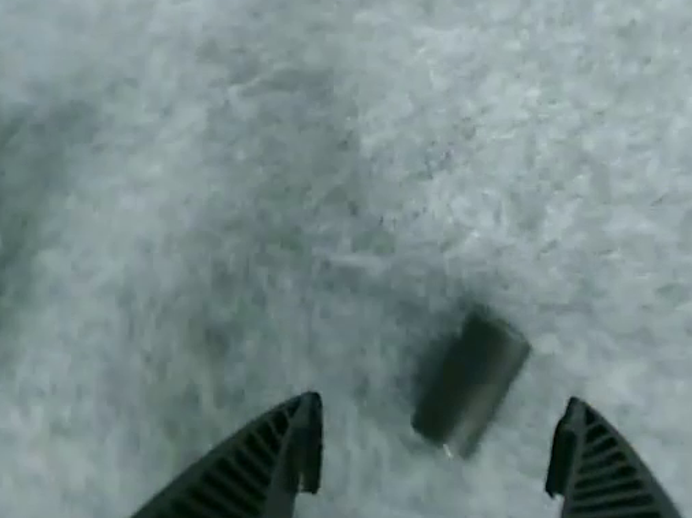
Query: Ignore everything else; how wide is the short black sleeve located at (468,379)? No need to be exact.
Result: 2 cm.
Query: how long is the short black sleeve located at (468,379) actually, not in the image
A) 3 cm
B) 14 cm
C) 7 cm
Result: A
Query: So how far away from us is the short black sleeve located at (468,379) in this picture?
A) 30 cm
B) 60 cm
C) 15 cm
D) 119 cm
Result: C
